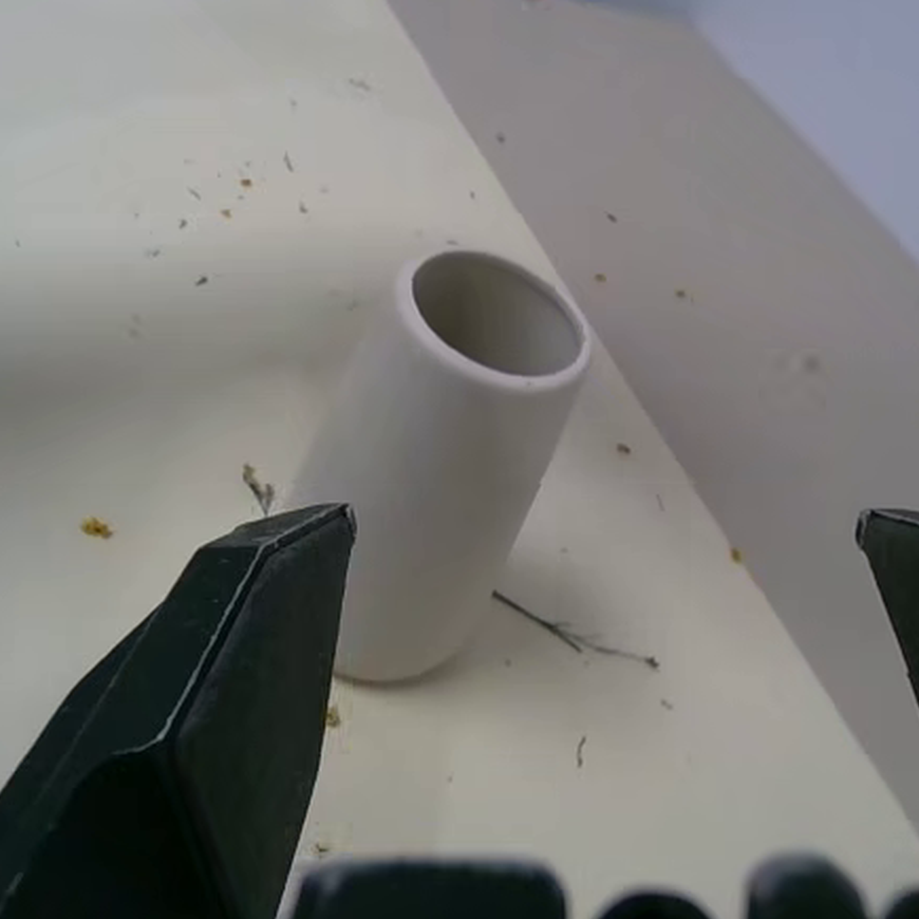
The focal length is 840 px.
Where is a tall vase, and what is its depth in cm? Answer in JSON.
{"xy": [453, 474], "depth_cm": 23.0}
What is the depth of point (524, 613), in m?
0.343
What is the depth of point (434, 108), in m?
0.576
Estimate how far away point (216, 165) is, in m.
0.437
